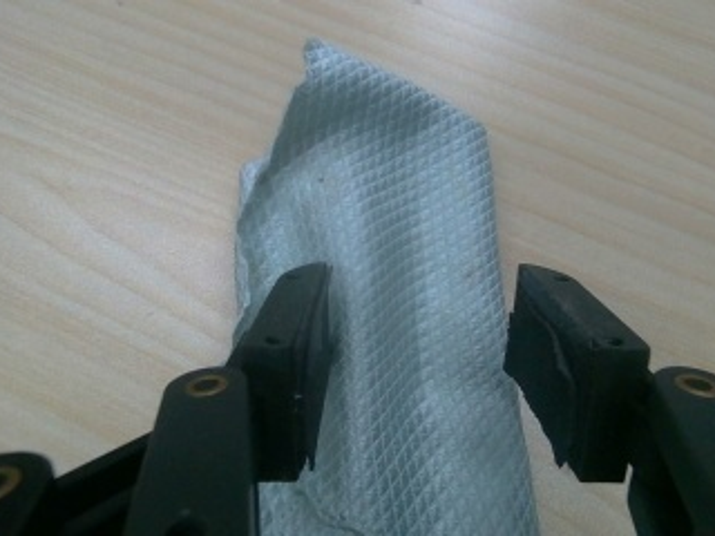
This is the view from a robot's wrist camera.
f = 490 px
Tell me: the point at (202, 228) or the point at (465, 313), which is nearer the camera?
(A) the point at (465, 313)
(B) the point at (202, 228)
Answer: A
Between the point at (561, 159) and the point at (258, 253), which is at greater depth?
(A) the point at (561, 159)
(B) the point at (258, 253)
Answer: A
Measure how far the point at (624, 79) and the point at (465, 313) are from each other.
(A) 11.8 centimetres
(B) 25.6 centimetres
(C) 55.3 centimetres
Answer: A
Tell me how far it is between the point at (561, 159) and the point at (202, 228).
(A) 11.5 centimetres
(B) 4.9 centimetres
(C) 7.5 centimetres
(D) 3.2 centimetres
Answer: A
